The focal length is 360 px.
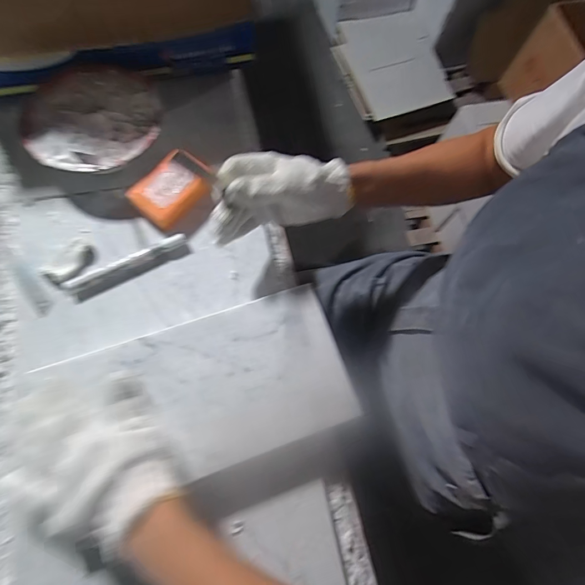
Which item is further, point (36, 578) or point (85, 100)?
point (85, 100)

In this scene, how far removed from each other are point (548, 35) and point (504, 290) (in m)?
1.092

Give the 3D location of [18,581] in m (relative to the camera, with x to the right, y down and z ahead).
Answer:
(-0.261, 0.275, 0.340)

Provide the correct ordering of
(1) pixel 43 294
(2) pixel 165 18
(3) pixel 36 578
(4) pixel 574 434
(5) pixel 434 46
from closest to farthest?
(4) pixel 574 434
(3) pixel 36 578
(1) pixel 43 294
(2) pixel 165 18
(5) pixel 434 46

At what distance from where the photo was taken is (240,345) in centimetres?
37.7

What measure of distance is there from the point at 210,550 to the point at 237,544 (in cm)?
11.2

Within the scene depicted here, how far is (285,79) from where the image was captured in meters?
1.302

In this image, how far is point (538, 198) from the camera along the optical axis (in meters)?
0.222

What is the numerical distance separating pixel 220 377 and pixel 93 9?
0.462 m

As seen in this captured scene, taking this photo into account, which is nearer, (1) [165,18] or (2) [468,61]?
(1) [165,18]

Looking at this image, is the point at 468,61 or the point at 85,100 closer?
the point at 85,100

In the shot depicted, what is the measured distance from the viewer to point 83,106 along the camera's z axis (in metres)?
0.450

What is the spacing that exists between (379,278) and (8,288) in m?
0.479

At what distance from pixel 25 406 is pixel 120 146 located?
0.316 metres

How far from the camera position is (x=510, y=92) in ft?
3.411

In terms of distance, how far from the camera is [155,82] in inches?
19.84

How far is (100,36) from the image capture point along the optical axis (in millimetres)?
472

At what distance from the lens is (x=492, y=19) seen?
138.3 centimetres

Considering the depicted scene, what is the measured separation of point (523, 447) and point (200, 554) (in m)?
0.228

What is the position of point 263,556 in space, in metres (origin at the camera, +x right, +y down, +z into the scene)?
(-0.029, 0.260, 0.351)

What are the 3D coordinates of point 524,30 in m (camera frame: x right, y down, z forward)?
(0.924, -1.040, 1.418)

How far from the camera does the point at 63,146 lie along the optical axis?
431 millimetres

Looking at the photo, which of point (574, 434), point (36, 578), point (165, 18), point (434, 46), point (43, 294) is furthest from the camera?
point (434, 46)
